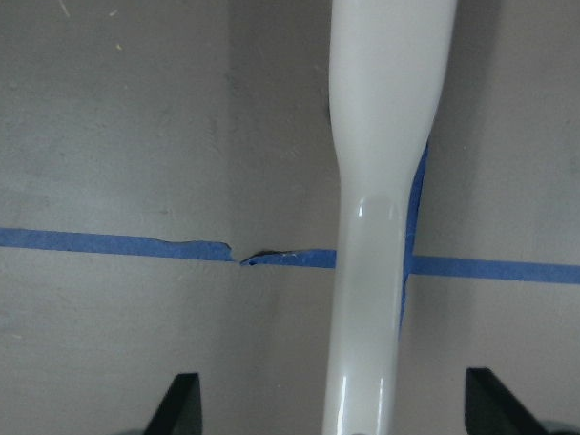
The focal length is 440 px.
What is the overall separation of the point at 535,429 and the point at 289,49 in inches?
6.36

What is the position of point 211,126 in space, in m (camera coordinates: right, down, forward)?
(-0.036, -0.041, 0.201)

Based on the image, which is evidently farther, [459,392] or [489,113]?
[459,392]

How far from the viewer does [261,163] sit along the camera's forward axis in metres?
0.205

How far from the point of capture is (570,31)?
0.184m

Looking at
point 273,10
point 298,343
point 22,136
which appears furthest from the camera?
point 298,343

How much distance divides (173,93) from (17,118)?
7.3 centimetres

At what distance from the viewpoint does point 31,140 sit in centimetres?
20.6

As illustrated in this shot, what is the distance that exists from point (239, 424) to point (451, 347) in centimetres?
12.6

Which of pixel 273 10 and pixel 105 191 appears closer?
pixel 273 10

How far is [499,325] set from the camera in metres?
0.226

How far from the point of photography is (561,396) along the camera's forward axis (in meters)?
0.238

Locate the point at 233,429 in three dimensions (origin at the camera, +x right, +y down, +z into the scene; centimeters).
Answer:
(-3.2, 12.2, 25.3)

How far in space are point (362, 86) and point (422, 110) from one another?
0.022 metres

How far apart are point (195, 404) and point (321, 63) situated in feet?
0.468

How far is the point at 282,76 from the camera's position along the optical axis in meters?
0.194

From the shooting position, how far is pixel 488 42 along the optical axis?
18.6cm

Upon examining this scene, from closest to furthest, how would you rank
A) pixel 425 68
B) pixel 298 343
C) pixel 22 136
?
pixel 425 68, pixel 22 136, pixel 298 343

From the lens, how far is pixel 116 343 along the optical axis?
0.780ft

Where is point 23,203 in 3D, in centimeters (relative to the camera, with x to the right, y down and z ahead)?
(-12.9, -0.7, 21.6)

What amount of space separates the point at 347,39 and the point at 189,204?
0.111 m

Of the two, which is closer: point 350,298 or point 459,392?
point 350,298

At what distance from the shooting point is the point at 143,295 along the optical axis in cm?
22.8
